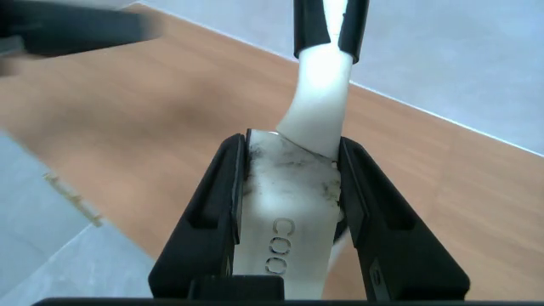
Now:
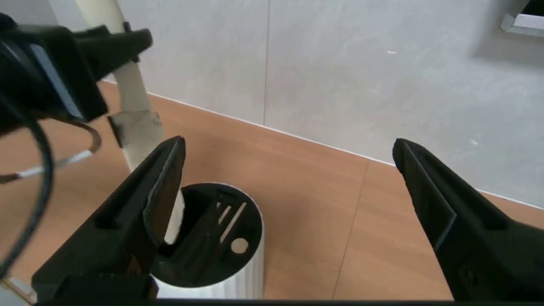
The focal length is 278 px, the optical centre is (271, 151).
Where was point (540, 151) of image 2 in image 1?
out of view
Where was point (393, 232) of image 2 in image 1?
[485, 214]
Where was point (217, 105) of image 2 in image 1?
[283, 47]
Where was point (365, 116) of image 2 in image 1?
[468, 71]
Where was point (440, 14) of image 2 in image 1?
out of view
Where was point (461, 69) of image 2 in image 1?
out of view
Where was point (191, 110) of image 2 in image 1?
[253, 50]
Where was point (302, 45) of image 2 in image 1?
out of view
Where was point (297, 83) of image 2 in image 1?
[388, 25]
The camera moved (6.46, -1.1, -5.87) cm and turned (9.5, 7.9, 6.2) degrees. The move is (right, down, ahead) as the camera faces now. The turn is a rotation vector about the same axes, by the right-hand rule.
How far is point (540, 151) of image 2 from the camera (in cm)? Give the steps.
In image 1: out of view, so can't triangulate
Estimated depth ~ 53.5 cm
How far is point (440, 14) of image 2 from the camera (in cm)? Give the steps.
In image 1: out of view, so can't triangulate
Estimated depth ~ 47.6 cm
